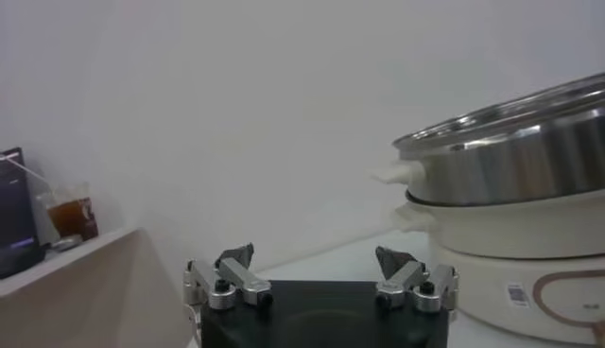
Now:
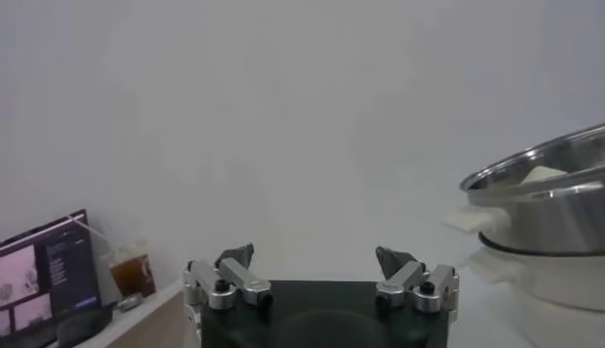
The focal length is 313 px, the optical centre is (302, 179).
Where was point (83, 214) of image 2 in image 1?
[18, 152]
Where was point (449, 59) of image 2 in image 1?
[410, 20]
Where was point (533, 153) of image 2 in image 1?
[466, 120]
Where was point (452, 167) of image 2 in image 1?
[401, 131]
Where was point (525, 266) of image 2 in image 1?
[434, 217]
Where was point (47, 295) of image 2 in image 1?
out of view
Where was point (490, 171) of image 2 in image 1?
[426, 133]
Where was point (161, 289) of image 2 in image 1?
[103, 233]
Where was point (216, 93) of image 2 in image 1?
[168, 32]
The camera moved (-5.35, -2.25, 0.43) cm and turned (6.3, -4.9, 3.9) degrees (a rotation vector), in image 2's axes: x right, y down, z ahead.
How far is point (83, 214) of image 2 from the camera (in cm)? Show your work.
In image 1: (18, 152)
Lens distortion: small
Without the rotation = (18, 152) rotated by (-6.3, 4.9, -3.9) degrees = (63, 204)
Shift in x = 63 − 83 = -20 px
Pixels from centre = 63 − 302 = -239 px
Depth = (focal length × move right − pixels from centre × move ahead) ÷ shift = (313 × (-5.35) − (-239) × 0.43) ÷ (-20) = (-1674.55 − (-102.77)) ÷ (-20) = -1571.78 ÷ (-20) = 78.6 cm
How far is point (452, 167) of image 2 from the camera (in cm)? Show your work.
In image 1: (401, 131)
Lens distortion: small
Without the rotation = (401, 131) rotated by (-6.3, 4.9, -3.9) degrees = (427, 157)
Shift in x = 427 − 452 = -25 px
Pixels from centre = 427 − 302 = 125 px
Depth = (focal length × move right − pixels from centre × move ahead) ÷ shift = (313 × (-5.35) − 125 × 0.43) ÷ (-25) = (-1674.55 − 53.75) ÷ (-25) = -1728.3 ÷ (-25) = 69.1 cm
